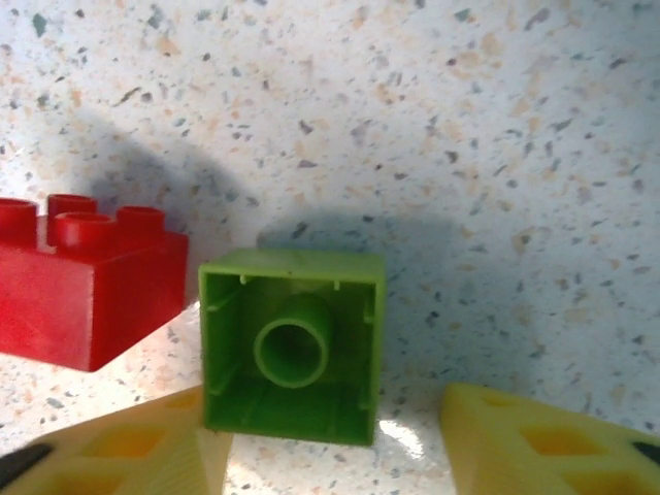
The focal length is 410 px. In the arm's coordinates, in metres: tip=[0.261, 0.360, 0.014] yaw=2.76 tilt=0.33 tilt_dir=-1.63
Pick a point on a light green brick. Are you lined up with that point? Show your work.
Light green brick: at (293, 345)
Spot straight below the gripper: (337, 401)
Offset right in the picture ≈ -0.009 m
Offset up in the picture ≈ 0.015 m
Picture right, in the arm's axes = (cos(yaw), sin(yaw)) = (cos(2.76), sin(2.76)) = (-0.928, 0.372)
Picture up, in the arm's axes = (-sin(yaw), cos(yaw)) = (-0.372, -0.928)
Move = offset right × picture right + offset up × picture up = -0.009 × (-0.928, 0.372) + 0.015 × (-0.372, -0.928) = (0.003, -0.017) m
Goal = tip + move = (0.261, 0.360) + (0.003, -0.017) = (0.264, 0.343) m
Length of the move = √(0.003² + (-0.017)²) = 0.017 m
Lined up (within 0.02 m)? 0.017 < 0.02, so yes
